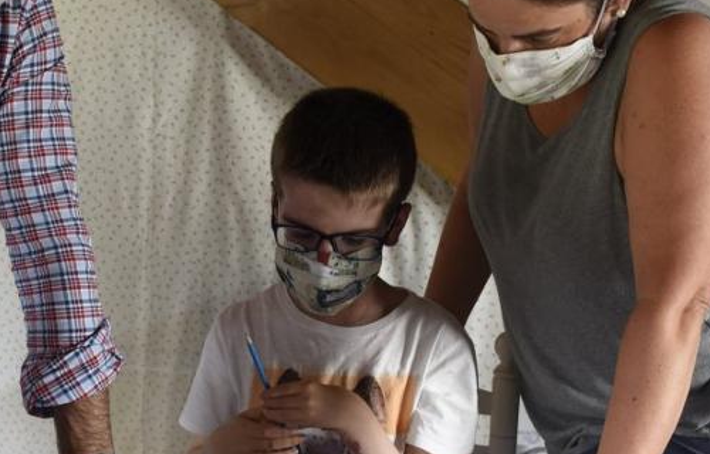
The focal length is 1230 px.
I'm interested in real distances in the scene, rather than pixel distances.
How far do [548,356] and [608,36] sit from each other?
41 cm

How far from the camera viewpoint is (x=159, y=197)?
230 centimetres

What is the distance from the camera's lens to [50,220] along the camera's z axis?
5.18ft

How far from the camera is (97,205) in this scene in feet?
7.62

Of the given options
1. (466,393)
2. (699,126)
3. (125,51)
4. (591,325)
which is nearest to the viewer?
(699,126)

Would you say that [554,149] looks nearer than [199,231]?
Yes

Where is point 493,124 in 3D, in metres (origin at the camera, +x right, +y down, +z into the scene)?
(0.18, -0.13, 1.62)

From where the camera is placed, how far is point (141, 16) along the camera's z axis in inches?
87.7

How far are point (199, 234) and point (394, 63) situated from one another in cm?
49

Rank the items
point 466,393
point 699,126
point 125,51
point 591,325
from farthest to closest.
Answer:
1. point 125,51
2. point 466,393
3. point 591,325
4. point 699,126

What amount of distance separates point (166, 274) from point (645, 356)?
127 cm

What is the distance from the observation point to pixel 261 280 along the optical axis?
231cm

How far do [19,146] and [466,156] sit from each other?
853 millimetres

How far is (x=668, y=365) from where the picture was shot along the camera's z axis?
48.1 inches

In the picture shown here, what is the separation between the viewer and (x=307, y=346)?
69.2 inches

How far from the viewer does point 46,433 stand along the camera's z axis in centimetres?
242

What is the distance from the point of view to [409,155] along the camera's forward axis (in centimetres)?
172

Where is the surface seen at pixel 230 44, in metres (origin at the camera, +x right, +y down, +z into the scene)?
(-0.22, -0.33, 2.22)

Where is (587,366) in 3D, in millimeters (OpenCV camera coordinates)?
(281, 172, 1527)

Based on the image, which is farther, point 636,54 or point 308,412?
point 308,412

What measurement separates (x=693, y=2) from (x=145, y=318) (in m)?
1.31

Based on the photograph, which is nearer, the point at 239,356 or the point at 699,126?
the point at 699,126

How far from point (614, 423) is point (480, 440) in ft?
3.59
